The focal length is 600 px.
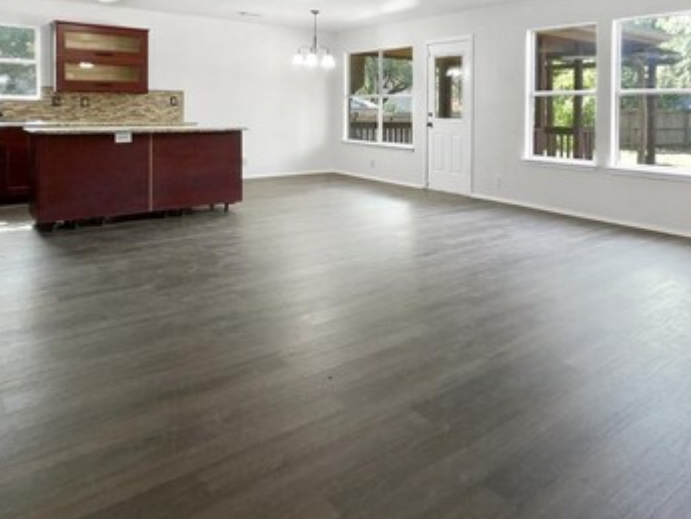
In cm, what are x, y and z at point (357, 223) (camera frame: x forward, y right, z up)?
(620, 16, 39)

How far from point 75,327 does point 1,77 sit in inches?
236

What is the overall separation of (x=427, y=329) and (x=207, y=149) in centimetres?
442

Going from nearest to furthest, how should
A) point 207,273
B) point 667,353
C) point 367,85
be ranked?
point 667,353, point 207,273, point 367,85

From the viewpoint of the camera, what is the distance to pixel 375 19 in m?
8.56

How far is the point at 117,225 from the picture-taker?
6375 mm

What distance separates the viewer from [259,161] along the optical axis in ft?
32.9

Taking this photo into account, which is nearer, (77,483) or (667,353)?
(77,483)

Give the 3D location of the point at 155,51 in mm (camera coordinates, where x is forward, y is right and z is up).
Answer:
(8796, -2679, 3036)

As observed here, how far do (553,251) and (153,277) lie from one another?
3.07 meters

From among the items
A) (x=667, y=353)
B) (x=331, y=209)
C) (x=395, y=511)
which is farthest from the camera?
(x=331, y=209)

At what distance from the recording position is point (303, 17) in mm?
8646

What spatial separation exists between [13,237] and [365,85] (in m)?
5.86

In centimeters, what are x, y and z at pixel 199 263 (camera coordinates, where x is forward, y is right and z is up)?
(477, -106, 0)

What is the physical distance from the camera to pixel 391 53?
911cm

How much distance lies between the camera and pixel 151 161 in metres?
6.51

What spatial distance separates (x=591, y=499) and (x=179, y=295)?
112 inches

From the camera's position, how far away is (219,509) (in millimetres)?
1898

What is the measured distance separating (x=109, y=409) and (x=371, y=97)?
26.3 feet

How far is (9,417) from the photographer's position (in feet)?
8.28

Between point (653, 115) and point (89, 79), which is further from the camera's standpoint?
point (89, 79)

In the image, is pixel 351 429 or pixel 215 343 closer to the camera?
pixel 351 429

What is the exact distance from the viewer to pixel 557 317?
3.30 meters
